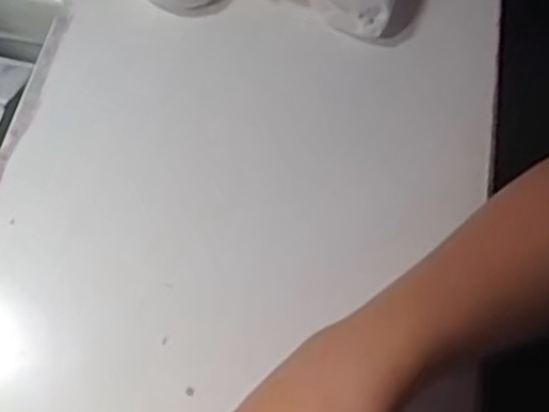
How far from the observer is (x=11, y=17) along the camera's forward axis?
470mm

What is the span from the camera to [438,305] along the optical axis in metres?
0.310

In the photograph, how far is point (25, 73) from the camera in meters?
0.433

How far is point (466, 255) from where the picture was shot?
13.18 inches

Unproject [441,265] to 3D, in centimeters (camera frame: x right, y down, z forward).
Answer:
(6.8, 2.4, 33.2)

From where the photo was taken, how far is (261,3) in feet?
1.495

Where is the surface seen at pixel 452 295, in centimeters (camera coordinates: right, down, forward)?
(6.8, 3.4, 31.4)

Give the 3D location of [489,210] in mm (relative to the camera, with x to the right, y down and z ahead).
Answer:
(94, 1, 360)

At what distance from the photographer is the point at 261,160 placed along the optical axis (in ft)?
1.747

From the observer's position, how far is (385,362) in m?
0.293

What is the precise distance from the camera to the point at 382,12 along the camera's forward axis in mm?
427

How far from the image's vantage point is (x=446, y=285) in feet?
1.046
